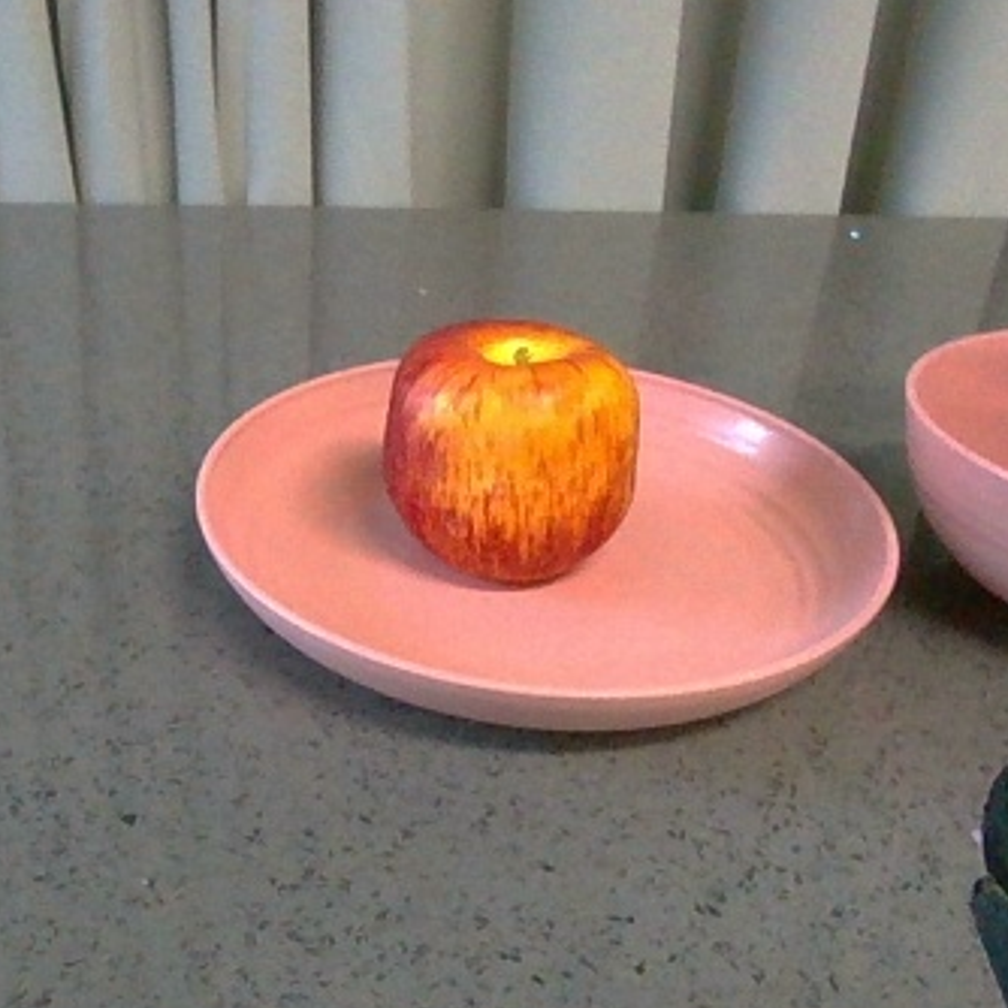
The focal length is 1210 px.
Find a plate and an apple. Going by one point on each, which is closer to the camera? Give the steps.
Plate: pixel (749, 562), depth: about 34.7 cm
Apple: pixel (514, 411), depth: about 30.5 cm
Comparison: 30.5 < 34.7
Closer: apple
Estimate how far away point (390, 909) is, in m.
0.24
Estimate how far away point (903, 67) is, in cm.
69.8
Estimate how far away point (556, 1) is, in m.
0.66
